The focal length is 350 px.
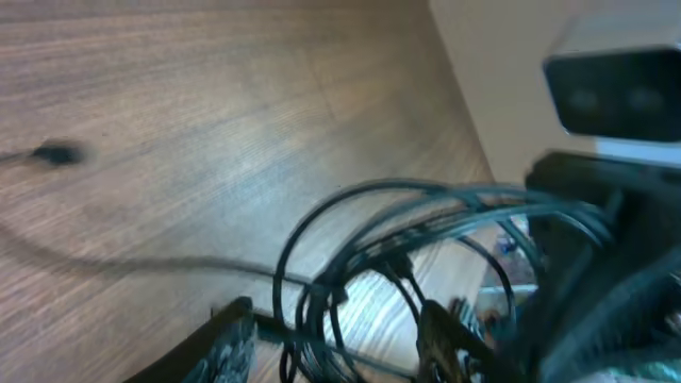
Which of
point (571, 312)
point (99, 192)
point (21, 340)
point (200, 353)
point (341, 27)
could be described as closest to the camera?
point (200, 353)

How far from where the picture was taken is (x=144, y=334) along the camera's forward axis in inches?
9.03

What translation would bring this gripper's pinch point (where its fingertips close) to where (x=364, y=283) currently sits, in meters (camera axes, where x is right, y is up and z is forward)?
(0.028, -0.074, 0.311)

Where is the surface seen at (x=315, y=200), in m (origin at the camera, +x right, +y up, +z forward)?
(-0.028, -0.009, 0.373)

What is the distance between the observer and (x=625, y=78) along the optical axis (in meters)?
0.112

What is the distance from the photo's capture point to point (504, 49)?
700 mm

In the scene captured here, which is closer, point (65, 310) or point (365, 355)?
point (65, 310)

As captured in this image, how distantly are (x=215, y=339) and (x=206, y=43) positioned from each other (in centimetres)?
30.7

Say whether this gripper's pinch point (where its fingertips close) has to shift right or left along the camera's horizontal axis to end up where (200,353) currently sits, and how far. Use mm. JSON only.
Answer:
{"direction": "left", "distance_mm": 25}

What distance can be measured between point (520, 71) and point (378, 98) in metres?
0.388

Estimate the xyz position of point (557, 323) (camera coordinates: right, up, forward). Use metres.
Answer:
(0.071, -0.043, 0.112)

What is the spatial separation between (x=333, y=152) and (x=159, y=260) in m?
0.225

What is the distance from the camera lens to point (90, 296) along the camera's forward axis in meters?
0.212

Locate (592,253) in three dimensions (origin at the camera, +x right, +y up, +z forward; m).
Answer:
(0.088, -0.022, 0.120)

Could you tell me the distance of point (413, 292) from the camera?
478mm

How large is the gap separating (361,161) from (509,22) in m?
0.482

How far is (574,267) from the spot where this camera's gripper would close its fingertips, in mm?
87

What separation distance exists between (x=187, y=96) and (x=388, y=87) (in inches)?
13.07

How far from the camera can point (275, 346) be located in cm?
30.1

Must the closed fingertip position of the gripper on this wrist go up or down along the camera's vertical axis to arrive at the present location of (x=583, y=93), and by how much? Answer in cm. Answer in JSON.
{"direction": "up", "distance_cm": 7.0}

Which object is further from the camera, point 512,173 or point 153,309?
point 512,173

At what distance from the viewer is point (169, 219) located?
25.6 centimetres

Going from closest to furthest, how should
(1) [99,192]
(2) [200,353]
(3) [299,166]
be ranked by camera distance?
(2) [200,353], (1) [99,192], (3) [299,166]

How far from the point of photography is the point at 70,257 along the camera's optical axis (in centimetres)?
20.8

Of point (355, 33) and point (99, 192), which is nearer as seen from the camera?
point (99, 192)

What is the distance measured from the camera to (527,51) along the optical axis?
681 mm

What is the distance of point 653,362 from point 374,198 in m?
0.343
